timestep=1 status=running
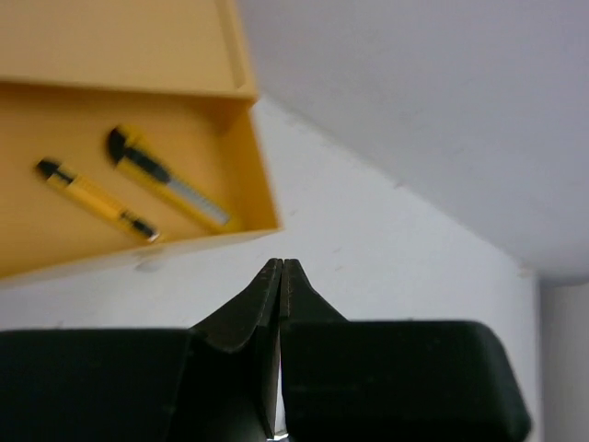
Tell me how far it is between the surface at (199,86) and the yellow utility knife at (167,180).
7.7 centimeters

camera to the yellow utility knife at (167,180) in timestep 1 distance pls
28.2 centimeters

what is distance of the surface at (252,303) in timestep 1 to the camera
9.5 centimeters

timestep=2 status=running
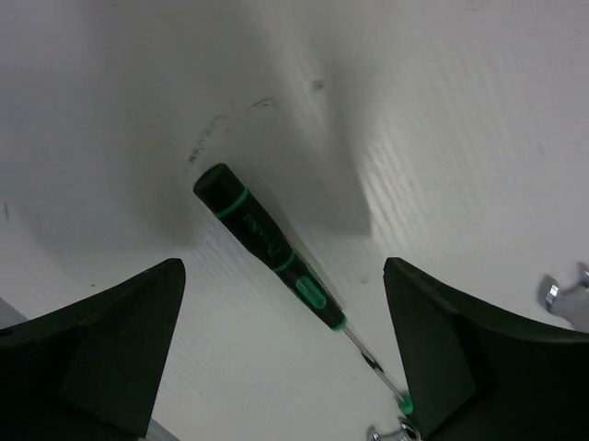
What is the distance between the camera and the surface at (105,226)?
15.4 centimeters

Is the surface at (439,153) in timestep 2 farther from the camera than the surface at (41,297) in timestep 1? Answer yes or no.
no

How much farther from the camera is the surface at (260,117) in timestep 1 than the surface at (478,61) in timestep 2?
40.6 centimeters

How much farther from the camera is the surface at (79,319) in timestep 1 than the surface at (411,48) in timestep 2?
22.8 centimeters

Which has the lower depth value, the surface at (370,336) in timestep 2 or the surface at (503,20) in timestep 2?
the surface at (503,20) in timestep 2

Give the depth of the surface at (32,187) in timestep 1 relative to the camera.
24.1 centimeters

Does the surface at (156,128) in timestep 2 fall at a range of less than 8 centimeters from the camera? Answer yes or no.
no

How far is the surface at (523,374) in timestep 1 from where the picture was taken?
70.9 centimeters

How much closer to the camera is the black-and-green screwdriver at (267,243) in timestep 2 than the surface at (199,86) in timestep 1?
10.0 centimeters

